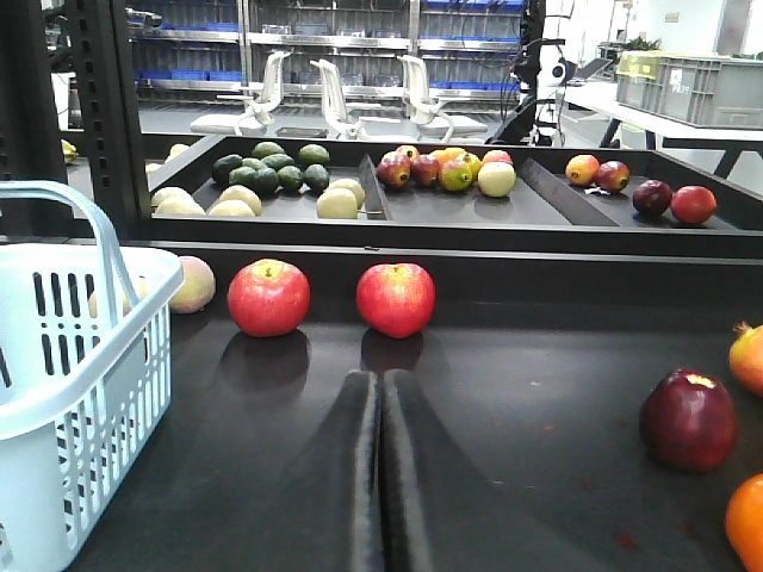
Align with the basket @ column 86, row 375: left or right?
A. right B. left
B. left
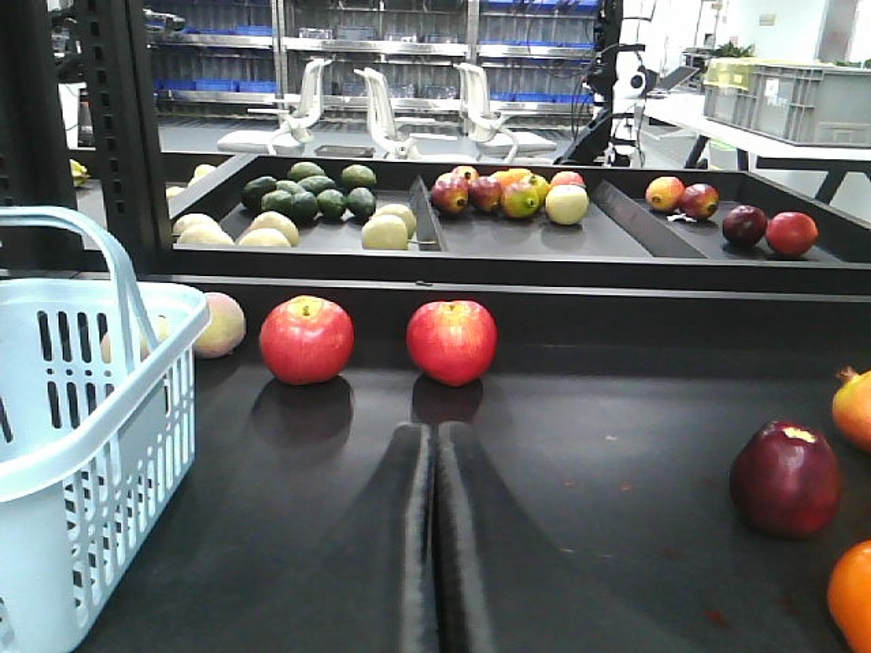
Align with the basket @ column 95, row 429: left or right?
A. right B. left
B. left
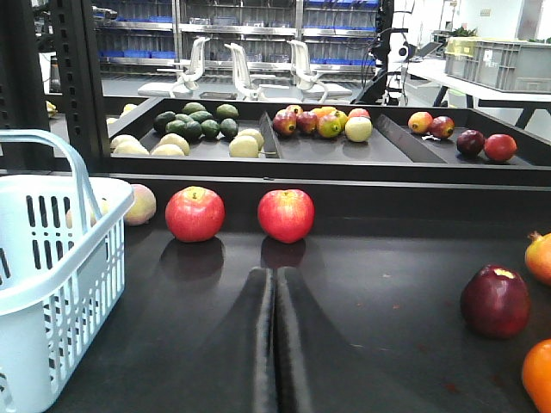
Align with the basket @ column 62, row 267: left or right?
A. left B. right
A. left
